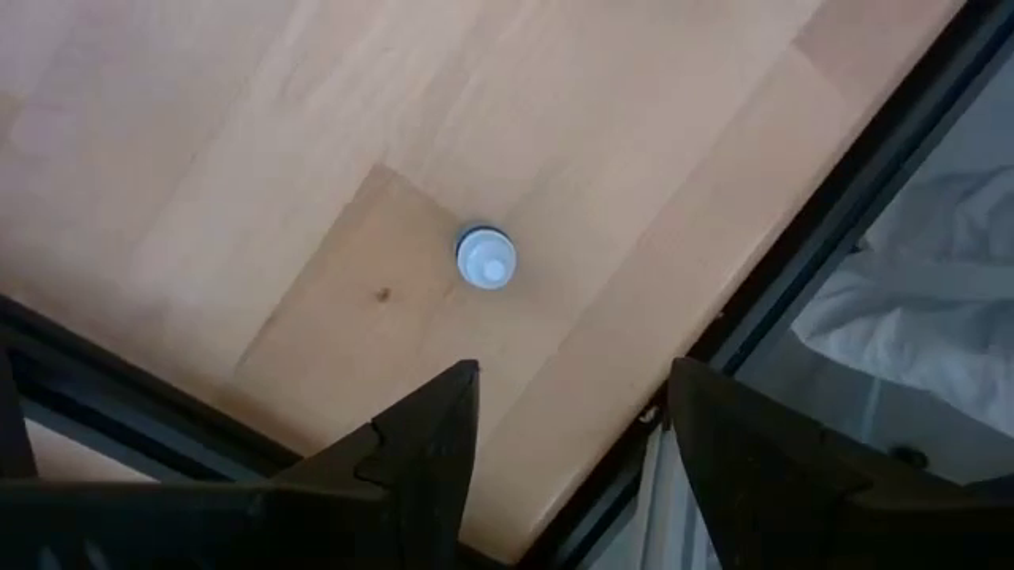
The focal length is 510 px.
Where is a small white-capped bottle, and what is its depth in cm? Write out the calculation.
Pixel: (487, 260)
Endpoints: (457, 258), (515, 258)
Apparent size = 515 - 457 = 58 px
True size: about 1.9 cm
Depth = focal length * true size / apparent size = 510 * 1.9 / 58 = 16.7 cm
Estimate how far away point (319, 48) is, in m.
0.167
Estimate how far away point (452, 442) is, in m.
0.083
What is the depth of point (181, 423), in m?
0.171
